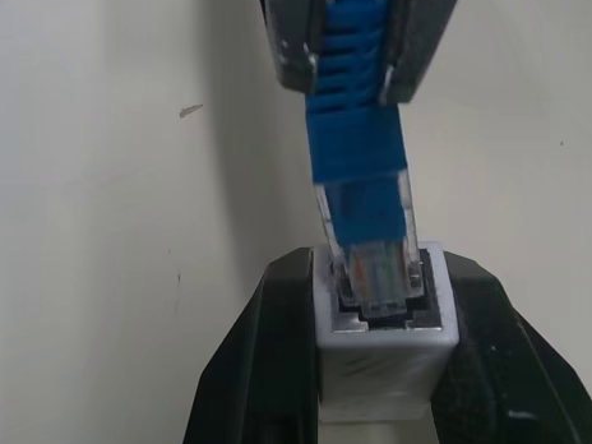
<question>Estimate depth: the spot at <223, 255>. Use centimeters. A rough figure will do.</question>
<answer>11 cm</answer>
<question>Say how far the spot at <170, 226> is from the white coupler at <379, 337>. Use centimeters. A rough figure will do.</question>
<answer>6 cm</answer>
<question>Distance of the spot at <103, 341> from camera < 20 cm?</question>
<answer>yes</answer>
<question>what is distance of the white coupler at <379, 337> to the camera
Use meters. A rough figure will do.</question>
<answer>0.07 m</answer>
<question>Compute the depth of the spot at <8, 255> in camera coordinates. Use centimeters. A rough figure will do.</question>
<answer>11 cm</answer>
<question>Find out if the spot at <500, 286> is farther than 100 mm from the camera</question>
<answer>no</answer>
